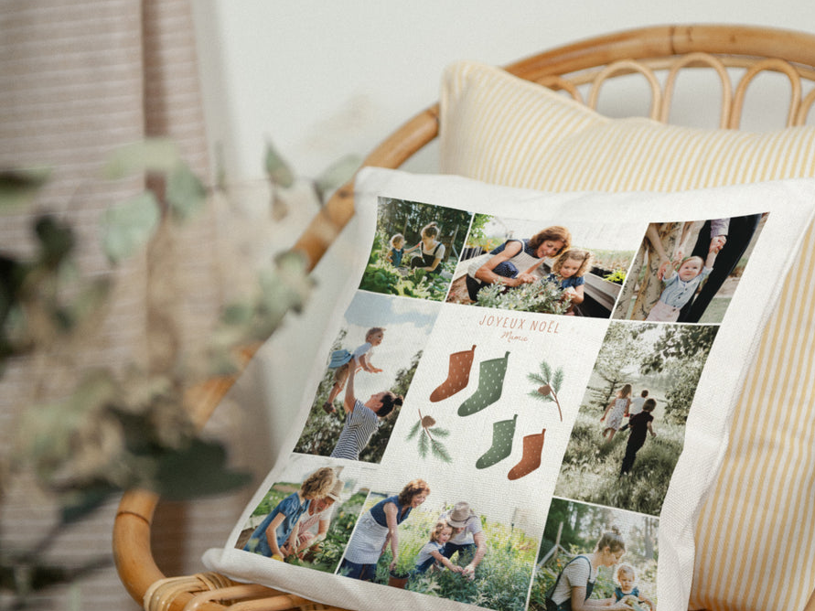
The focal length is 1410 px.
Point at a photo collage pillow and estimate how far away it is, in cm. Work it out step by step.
Position in the image: (521, 412)
Edges: (327, 602), (814, 182)
Size in the image = sqrt((814 - 327)**2 + (602 - 182)**2) = 643 px
True size ~ 49.0 cm
Distance from the camera = focal length * true size / size in the image = 1410 * 49.0 / 643 = 107.4 cm
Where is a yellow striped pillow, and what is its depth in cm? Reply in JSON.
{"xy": [800, 330], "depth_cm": 115.4}
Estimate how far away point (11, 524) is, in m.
0.663
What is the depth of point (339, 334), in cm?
119.3
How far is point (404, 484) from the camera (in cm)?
108.5
